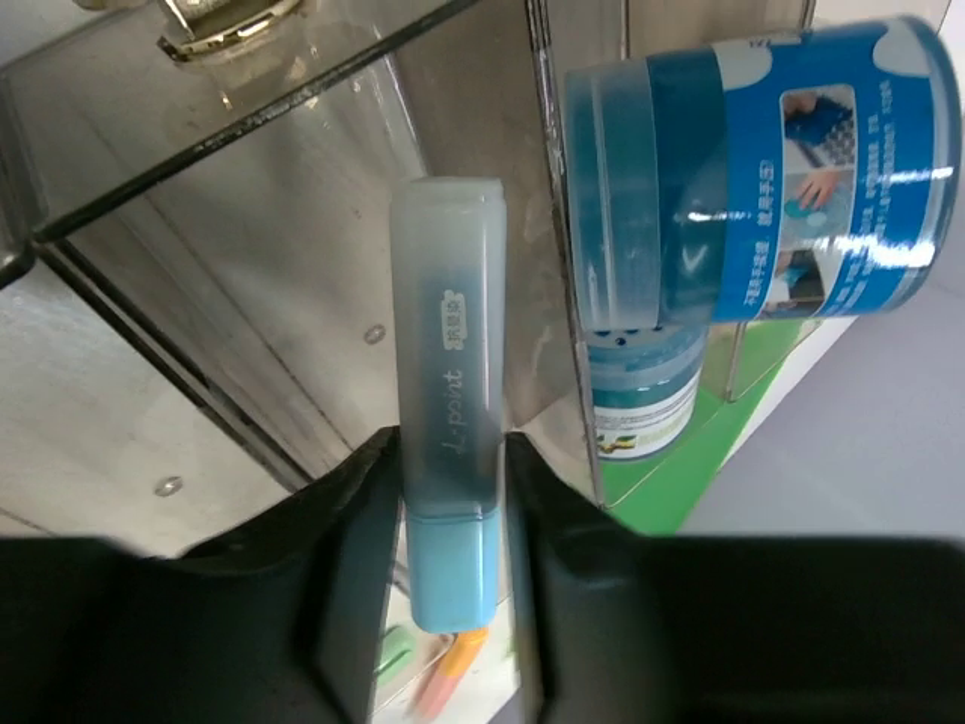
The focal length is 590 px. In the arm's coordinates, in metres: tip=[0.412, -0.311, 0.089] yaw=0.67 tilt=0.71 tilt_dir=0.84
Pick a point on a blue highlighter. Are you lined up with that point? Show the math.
Blue highlighter: at (448, 454)
Where the gripper would land if lowered vertically: (327, 316)
Offset right in the image ≈ -0.010 m (measured in the arm's xy plane; from this camera angle, the point appears right of the landing spot)
Offset up in the image ≈ 0.010 m (measured in the arm's xy plane; from this camera angle, the point appears below the landing spot)
Image right, in the arm's axes = (cos(yaw), sin(yaw)) = (cos(0.67), sin(0.67)) = (0.784, 0.621)
Image up, in the arm's axes = (-sin(yaw), cos(yaw)) = (-0.621, 0.784)
Move = offset right * image right + offset up * image up = -0.010 * (0.784, 0.621) + 0.010 * (-0.621, 0.784) = (-0.014, 0.002) m
New position = tip + move = (0.412, -0.311) + (-0.014, 0.002) = (0.398, -0.309) m
Distance to move = sqrt((-0.014)^2 + 0.002^2) = 0.014 m
Lined up (within 0.02 m)? 0.014 < 0.02, so yes
